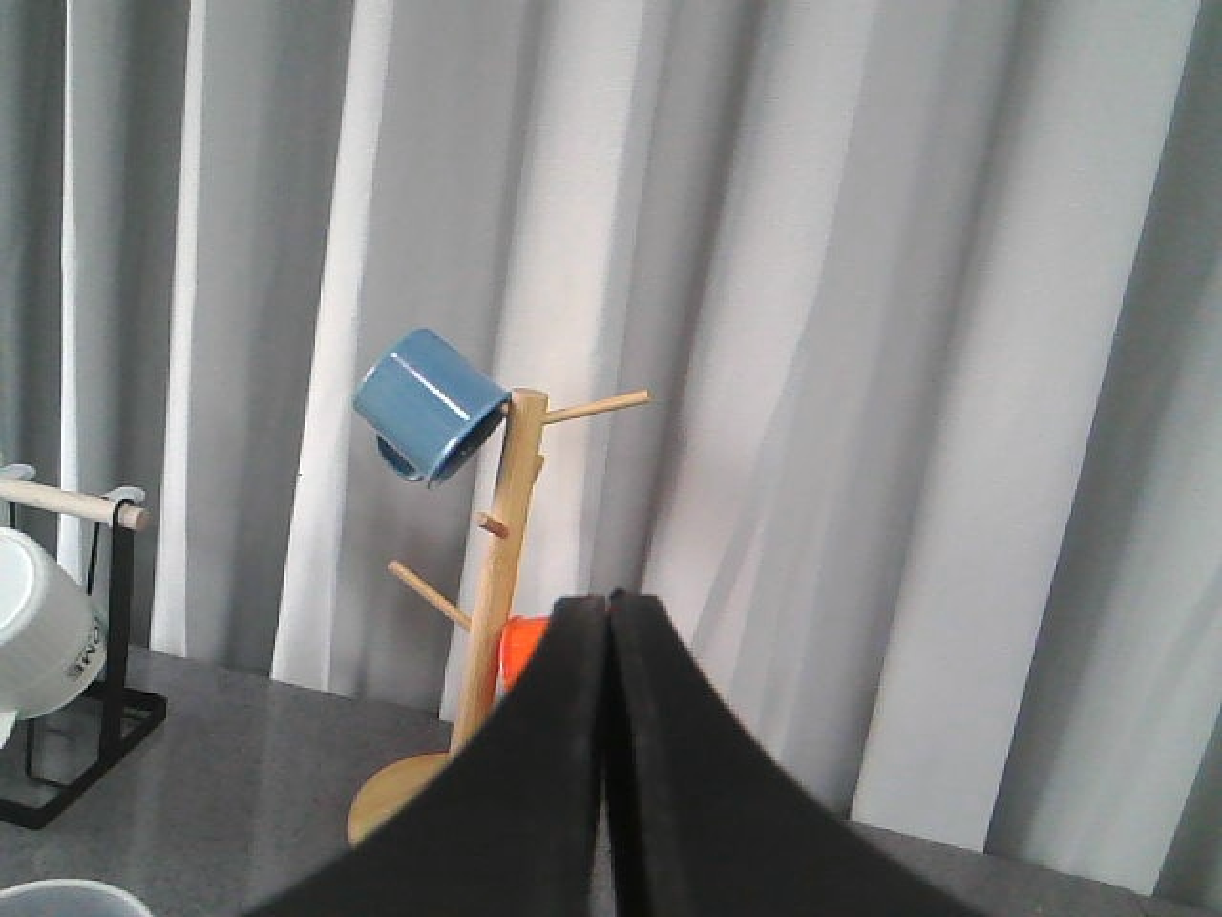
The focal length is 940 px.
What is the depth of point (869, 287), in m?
0.60
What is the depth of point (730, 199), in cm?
61.5
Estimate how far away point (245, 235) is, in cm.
67.5
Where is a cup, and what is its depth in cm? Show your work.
Location: (430, 405)
Endpoints: (373, 368), (474, 449)
Apparent size = √((474 - 373)² + (449 - 368)²) = 129 px
Physical size ≈ 7.4 cm
Depth = focal length · physical size / apparent size = 940 · 7.4 / 129 = 53.9 cm
